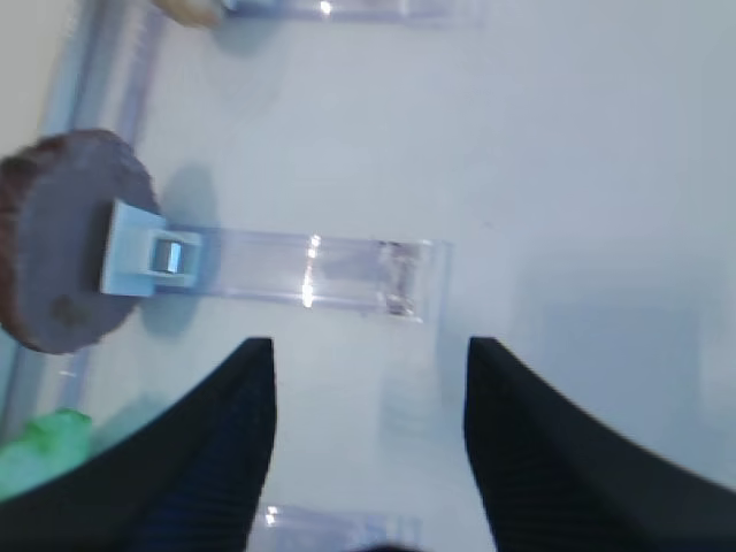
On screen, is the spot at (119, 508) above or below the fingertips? The spot at (119, 508) appears below the fingertips in the image.
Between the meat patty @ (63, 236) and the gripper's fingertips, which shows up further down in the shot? The gripper's fingertips are further down in the shot.
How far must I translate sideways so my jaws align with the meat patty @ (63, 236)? It comes to 109 millimeters left.
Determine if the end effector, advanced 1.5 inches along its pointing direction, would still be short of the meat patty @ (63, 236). Yes.
